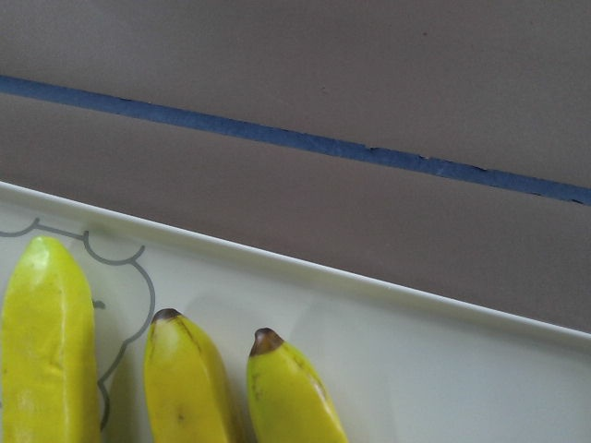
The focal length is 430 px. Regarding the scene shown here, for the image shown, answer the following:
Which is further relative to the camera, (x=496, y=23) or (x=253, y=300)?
(x=496, y=23)

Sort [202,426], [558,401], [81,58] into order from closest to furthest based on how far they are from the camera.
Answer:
[202,426] < [558,401] < [81,58]

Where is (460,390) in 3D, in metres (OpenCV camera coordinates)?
(0.080, 0.081, 0.209)

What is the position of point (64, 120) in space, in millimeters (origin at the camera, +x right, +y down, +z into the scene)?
(-124, -55, 229)

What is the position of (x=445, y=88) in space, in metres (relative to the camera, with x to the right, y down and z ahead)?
(0.085, -0.078, 0.246)

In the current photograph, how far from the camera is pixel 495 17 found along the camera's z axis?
0.258 meters

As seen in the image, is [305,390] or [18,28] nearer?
[305,390]

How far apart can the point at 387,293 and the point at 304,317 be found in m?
0.043

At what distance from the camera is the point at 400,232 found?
0.226 m

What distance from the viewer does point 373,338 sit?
21.2cm

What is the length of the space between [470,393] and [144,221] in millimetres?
180

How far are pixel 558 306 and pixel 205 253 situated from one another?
0.602 feet

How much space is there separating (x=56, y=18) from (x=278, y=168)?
0.503 ft

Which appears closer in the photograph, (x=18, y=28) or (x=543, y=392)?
(x=543, y=392)

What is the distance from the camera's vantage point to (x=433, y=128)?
0.786ft

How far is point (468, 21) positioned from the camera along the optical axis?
256 millimetres

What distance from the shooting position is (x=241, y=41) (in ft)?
0.804

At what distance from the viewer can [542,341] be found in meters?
0.213

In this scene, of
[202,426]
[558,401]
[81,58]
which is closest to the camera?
[202,426]

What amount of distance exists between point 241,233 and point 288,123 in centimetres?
6.7

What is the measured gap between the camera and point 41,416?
16.6cm

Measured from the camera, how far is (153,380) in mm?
172

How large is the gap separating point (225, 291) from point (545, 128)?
199mm
